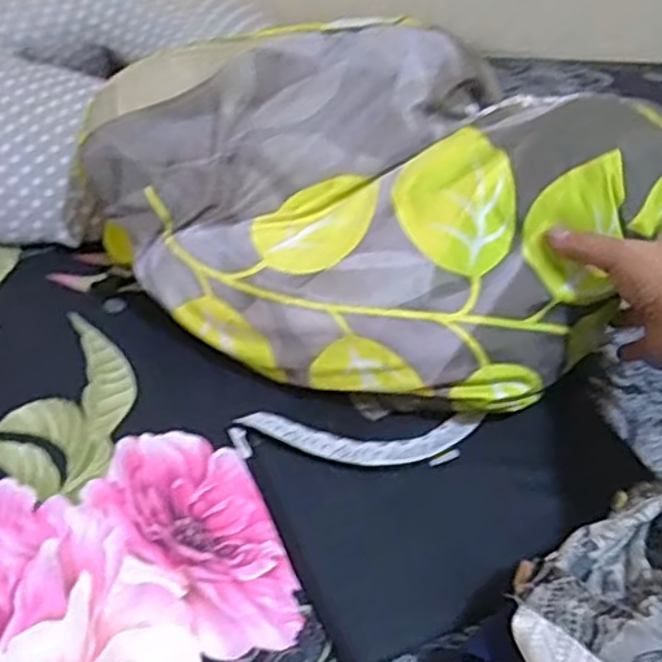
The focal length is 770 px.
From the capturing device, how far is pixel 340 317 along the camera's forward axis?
554 millimetres

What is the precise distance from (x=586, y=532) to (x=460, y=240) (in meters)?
0.220

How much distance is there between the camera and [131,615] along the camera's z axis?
1.596 ft

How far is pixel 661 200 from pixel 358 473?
28.9 cm

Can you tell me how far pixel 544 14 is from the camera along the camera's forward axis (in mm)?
1114

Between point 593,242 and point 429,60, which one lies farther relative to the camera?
point 429,60

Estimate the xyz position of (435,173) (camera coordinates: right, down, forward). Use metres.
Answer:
(0.079, -0.118, 0.581)

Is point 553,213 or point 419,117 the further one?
point 419,117

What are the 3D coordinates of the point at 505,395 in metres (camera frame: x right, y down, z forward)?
(0.124, 0.046, 0.543)

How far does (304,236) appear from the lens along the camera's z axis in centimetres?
58.6

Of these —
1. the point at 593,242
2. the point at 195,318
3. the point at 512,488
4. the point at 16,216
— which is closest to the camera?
the point at 593,242

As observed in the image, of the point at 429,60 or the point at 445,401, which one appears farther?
the point at 429,60

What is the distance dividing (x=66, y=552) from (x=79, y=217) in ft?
1.041

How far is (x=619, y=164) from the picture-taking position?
51.6cm

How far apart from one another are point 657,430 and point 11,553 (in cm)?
47.3

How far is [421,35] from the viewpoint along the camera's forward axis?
2.246 feet

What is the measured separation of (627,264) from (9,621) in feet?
1.444

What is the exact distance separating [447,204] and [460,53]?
189 millimetres

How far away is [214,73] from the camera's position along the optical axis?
630 mm

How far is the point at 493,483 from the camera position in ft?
1.802

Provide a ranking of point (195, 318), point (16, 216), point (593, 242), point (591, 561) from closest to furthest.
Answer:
point (591, 561), point (593, 242), point (195, 318), point (16, 216)

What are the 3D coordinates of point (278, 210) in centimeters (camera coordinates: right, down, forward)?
(-4.1, -9.5, 61.5)

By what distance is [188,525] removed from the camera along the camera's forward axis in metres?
0.517
